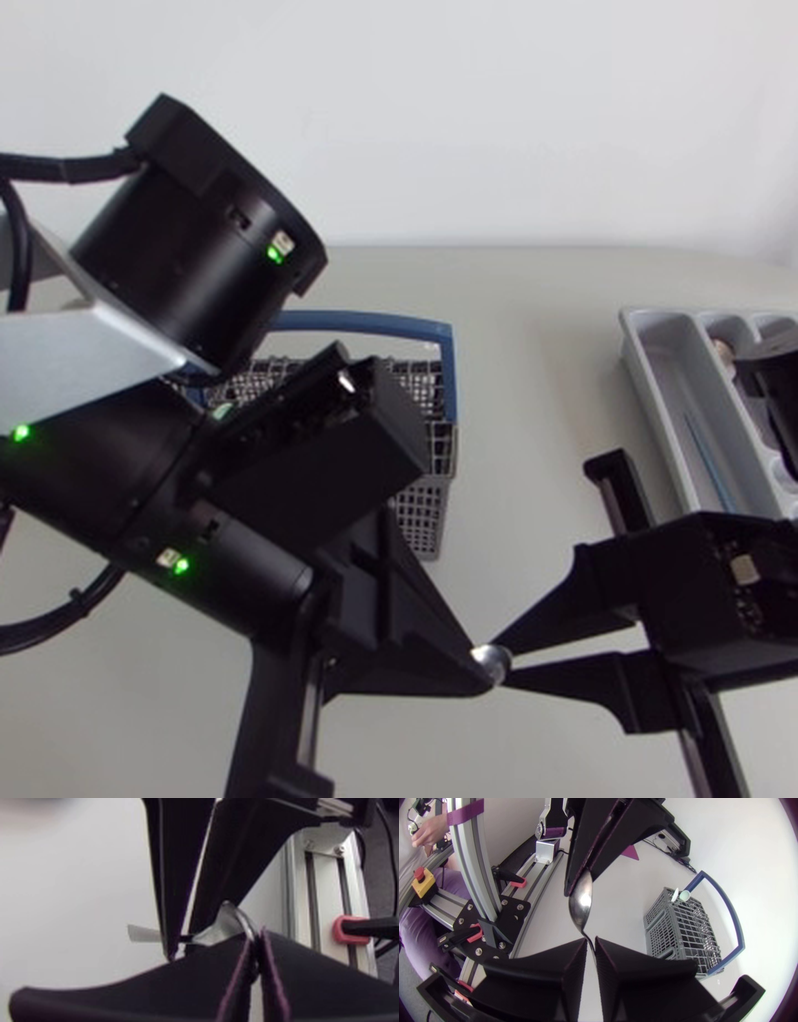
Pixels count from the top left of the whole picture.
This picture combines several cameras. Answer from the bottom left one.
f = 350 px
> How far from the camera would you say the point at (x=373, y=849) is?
Approximately 139.8 cm.
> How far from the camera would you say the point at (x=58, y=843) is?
Approximately 37.1 cm.
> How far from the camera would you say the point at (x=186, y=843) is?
Approximately 12.4 cm.
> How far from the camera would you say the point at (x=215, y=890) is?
Approximately 13.7 cm.
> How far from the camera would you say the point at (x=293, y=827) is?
Approximately 13.1 cm.
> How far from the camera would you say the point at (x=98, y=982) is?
Approximately 31.1 cm.
